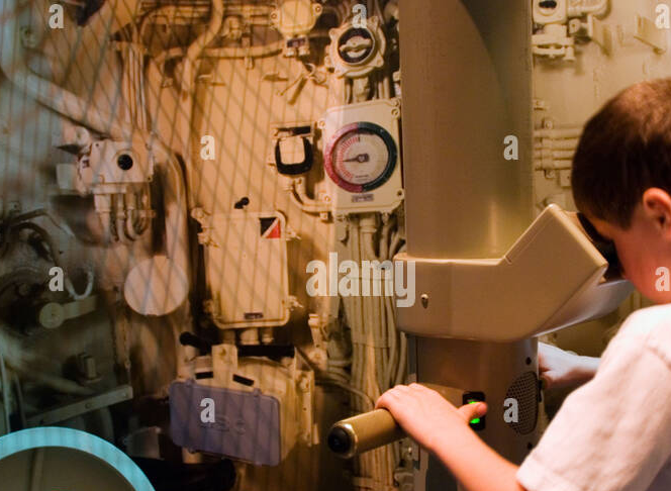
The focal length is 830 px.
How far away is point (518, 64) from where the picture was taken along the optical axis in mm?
1539

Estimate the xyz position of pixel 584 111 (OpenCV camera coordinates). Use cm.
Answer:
(79, -42, 265)

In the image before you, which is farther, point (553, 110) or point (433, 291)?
point (553, 110)

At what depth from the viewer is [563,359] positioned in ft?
5.53

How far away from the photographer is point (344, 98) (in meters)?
2.92

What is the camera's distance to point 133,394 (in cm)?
302

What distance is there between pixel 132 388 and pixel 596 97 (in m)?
1.88

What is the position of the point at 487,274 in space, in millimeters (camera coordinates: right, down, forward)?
(264, 51, 1436)

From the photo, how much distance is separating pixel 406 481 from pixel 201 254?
110 cm

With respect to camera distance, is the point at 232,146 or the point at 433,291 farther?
the point at 232,146

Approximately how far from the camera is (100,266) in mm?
2904

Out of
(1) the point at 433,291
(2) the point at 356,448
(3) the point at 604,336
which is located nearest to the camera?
(2) the point at 356,448

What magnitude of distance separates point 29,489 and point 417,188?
1477mm

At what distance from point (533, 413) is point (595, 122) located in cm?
58

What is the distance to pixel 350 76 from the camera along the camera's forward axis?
2.91 meters

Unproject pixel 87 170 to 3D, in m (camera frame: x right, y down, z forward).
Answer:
(-0.83, -0.25, 2.88)

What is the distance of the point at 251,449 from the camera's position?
9.79ft

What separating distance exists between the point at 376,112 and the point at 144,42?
0.86 m

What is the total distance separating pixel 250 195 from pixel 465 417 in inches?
70.2

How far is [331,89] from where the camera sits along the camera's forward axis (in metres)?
2.93

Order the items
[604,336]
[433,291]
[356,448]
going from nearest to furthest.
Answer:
[356,448], [433,291], [604,336]

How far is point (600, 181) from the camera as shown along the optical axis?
123cm
